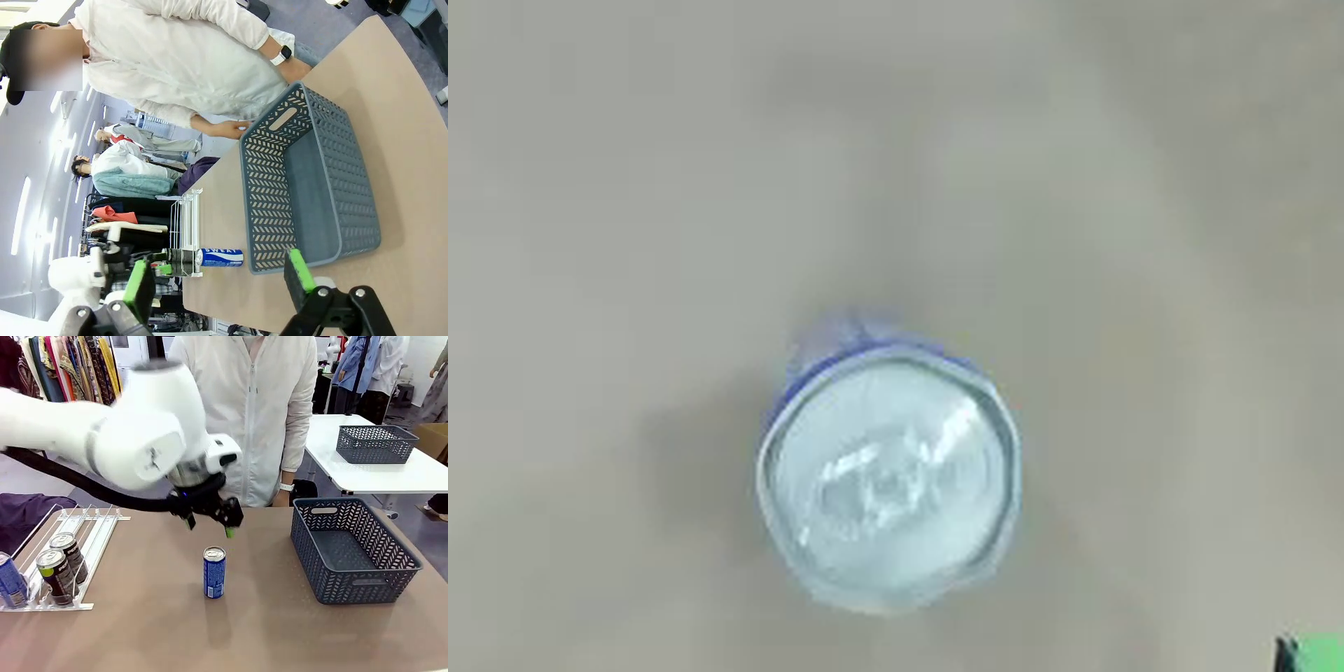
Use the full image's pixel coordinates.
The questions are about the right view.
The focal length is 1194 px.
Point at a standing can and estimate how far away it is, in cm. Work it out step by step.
Location: (892, 479)
Edges: (855, 612), (923, 344)
Span in pixels = √((923 − 855)² + (612 − 344)²) = 276 px
Actual span ≈ 5.4 cm
Depth = focal length × actual span / span in pixels = 1194 × 5.4 / 276 = 23.4 cm
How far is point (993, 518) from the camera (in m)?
0.228
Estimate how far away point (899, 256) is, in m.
0.350
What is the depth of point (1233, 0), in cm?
34.9
